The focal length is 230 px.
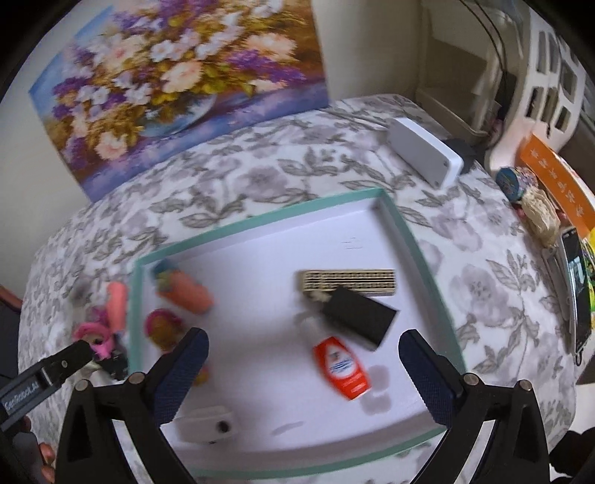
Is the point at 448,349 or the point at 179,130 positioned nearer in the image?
the point at 448,349

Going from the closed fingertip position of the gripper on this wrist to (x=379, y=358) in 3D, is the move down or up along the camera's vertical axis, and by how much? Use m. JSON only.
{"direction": "down", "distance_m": 0.043}

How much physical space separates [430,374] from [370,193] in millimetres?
186

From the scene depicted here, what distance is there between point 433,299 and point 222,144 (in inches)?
15.02

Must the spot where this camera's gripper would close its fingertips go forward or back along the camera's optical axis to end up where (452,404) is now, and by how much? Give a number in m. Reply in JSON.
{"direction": "back", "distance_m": 0.075}

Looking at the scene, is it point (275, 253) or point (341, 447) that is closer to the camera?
point (341, 447)

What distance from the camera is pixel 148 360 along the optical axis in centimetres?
18.7

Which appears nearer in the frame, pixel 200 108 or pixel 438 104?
pixel 200 108

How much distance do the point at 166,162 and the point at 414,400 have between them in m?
0.510

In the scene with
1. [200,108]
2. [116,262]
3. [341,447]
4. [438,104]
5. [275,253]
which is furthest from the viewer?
[438,104]

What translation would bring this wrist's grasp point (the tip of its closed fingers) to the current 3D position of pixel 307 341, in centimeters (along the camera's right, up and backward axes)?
(0.4, -3.0, -5.5)

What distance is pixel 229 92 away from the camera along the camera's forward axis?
0.296 metres

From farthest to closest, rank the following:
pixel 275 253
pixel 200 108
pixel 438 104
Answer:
pixel 438 104
pixel 200 108
pixel 275 253

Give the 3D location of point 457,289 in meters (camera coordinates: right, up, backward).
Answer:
(0.152, -0.027, -0.185)

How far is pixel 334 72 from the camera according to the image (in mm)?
340

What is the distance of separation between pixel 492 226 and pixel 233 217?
32.0cm

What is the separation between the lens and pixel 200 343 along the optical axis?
9.5cm

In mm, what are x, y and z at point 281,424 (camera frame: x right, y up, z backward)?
(-17, -133, -155)

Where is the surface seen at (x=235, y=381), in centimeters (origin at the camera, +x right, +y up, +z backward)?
(-5.8, -10.4, -17.5)

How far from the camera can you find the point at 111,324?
0.197 metres

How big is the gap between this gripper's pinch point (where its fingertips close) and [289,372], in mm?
71

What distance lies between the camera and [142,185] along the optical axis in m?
0.337

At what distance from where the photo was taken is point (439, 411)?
6.0 cm

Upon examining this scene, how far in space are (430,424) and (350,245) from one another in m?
0.187

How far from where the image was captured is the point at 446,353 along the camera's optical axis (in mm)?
152

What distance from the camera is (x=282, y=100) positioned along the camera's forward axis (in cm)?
32.9

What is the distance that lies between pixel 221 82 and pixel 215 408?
44.6 cm
